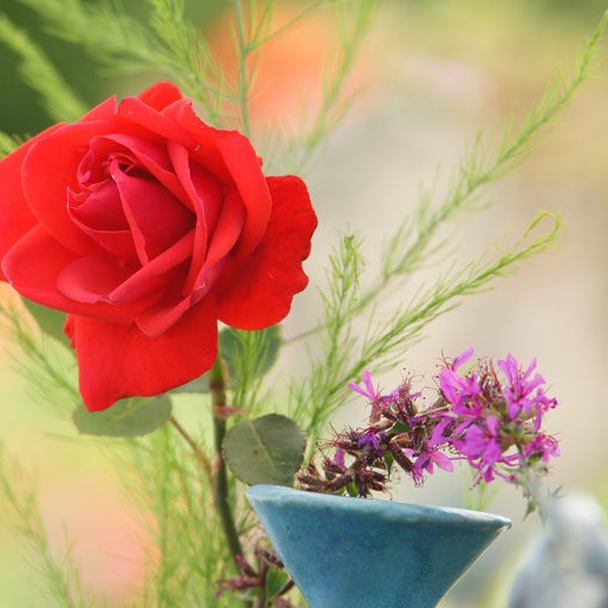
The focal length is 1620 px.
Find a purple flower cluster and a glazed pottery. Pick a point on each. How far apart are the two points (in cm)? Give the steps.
Purple flower cluster: pixel (443, 431), depth ≈ 35.1 cm
Glazed pottery: pixel (368, 576), depth ≈ 34.8 cm
Offset in the image plane ≈ 3.5 cm
Depth offset = 35.1 − 34.8 = 0.3 cm
Straight-line distance = √(offset in the image plane² + depth offset²) = √(3.5² + 0.3²) = 3.5 cm
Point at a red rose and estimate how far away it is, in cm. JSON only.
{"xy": [148, 240], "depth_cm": 37.5}
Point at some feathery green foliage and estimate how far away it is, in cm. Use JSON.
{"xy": [24, 512], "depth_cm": 44.1}
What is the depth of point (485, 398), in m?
0.34
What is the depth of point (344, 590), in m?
0.35
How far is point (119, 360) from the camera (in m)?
0.38
